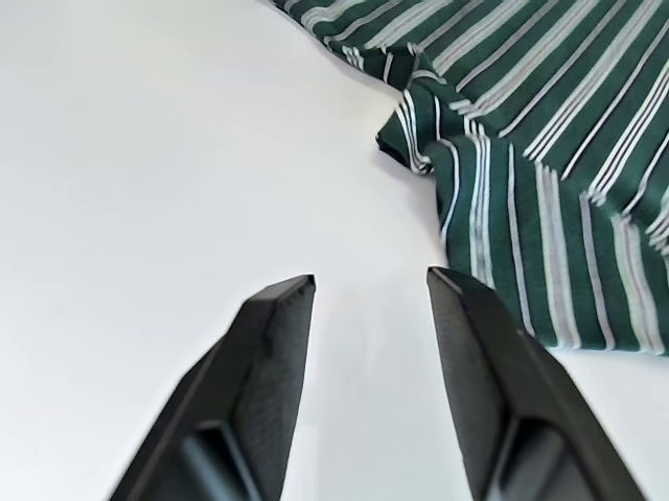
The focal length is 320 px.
Prompt: Determine whether the surface at <563, 72> is positioned at a distance of less than 40 cm from the camera.
Response: Yes.

Prompt: Determine whether the surface at <222, 354> is positioned at a distance of less than 2.5 cm from the camera.
Response: No.

Prompt: How much distance separates the camera from the surface at <303, 284> in cm?
Response: 8.7 cm.

Prompt: From the camera, how far is the surface at <386, 81> in cm?
Response: 20.5 cm.

Prompt: Work out which of the surface at <439, 346> and the surface at <493, 240> is closer to the camera.
Response: The surface at <439, 346>.

